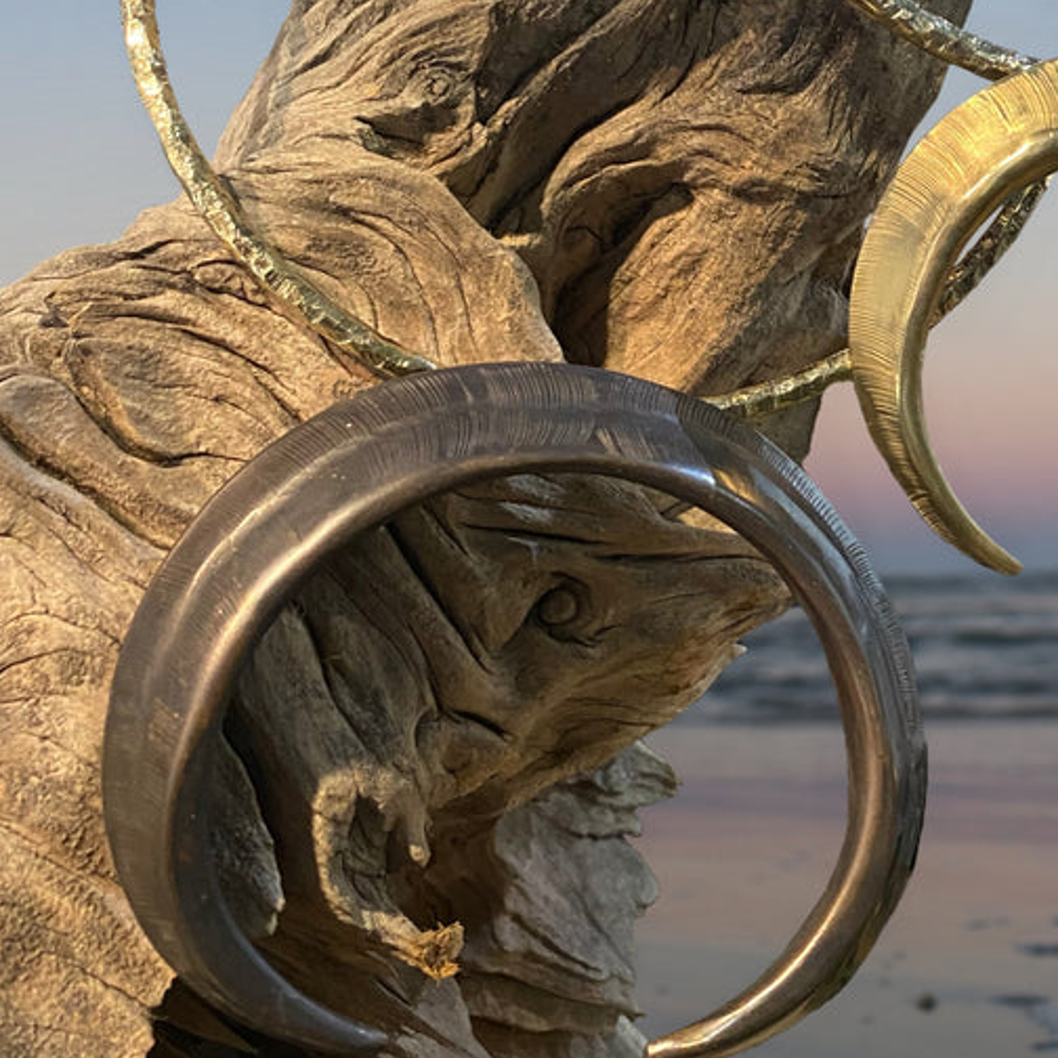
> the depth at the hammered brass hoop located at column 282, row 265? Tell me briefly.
Somewhere near 38.5 centimeters.
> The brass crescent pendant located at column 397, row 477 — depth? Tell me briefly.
Maybe 35.2 centimeters.
